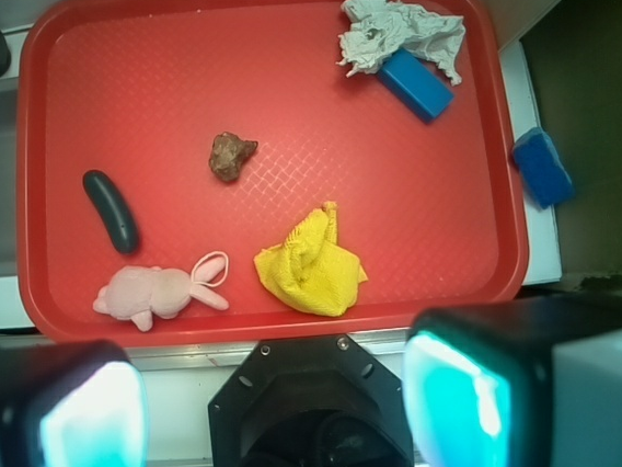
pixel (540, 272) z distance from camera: 0.33 m
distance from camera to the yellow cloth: 0.28 m
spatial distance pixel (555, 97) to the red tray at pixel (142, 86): 0.36 m
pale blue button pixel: pale blue button not found
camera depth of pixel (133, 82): 0.31 m
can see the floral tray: no
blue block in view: yes
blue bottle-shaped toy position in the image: no blue bottle-shaped toy in this image
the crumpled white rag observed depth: 0.31 m
